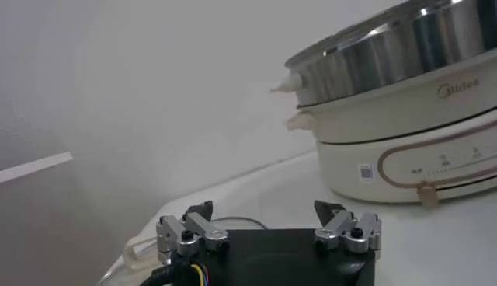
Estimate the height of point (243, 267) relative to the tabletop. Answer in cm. 11.3
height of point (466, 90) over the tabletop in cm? 11.8
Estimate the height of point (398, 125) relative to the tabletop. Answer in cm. 10.2
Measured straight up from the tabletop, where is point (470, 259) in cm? 0.0
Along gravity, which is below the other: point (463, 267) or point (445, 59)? point (463, 267)
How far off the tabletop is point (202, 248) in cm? 11.9
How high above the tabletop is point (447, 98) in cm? 11.7
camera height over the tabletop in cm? 18.1
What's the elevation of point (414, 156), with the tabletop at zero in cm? 6.6
